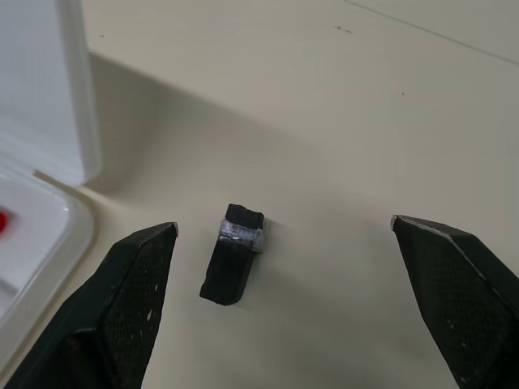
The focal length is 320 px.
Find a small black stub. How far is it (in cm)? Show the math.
Location: (232, 254)
Opposite edges: (220, 304), (249, 210)
Size in the image = sqrt((249 - 220)^2 + (304 - 210)^2) = 98 px
Physical size: about 3.9 cm
Depth = focal length * physical size / size in the image = 320 * 3.9 / 98 = 12.7 cm
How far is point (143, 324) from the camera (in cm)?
7.4
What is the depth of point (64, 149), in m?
0.130
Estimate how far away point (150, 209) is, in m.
0.148
